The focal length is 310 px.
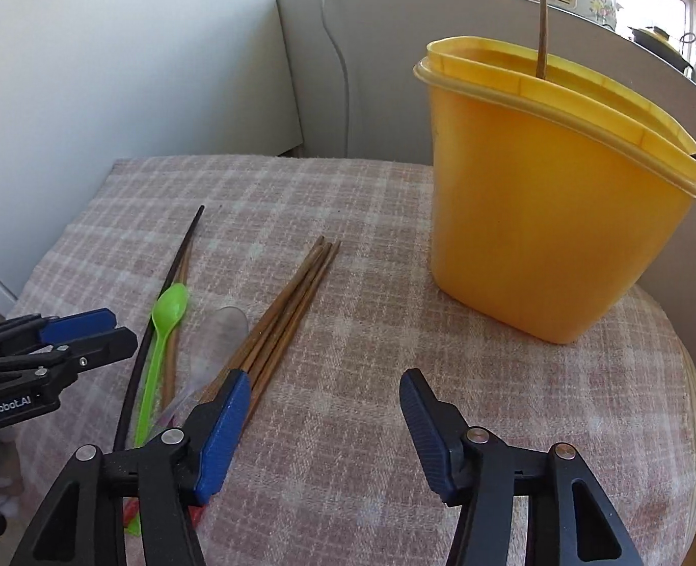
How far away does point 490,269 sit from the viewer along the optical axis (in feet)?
0.49

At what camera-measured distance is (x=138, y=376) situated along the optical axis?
16.7cm

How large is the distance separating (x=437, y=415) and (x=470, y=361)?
9.4 cm

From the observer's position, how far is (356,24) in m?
0.31

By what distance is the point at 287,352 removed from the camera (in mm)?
177

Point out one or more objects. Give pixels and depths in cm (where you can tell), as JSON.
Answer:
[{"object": "yellow container", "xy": [536, 200], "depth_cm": 10.4}, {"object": "brown chopsticks", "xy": [296, 286], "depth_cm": 20.3}, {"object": "brown chopstick", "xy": [542, 26]}]

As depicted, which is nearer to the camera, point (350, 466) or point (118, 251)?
point (350, 466)

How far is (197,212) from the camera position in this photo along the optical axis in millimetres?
259

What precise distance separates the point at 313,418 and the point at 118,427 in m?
0.13

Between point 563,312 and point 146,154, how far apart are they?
532 millimetres

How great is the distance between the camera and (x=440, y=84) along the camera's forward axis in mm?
94

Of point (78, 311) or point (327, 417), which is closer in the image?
point (327, 417)

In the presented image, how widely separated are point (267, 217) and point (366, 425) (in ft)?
0.59

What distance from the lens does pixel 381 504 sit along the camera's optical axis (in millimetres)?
123

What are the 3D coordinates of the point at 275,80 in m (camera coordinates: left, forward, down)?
(0.121, 0.463, -0.360)

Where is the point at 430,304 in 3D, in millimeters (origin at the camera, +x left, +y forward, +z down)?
(-52, 192, 13)

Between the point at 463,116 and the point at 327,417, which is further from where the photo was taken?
the point at 327,417

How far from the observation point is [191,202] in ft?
0.90
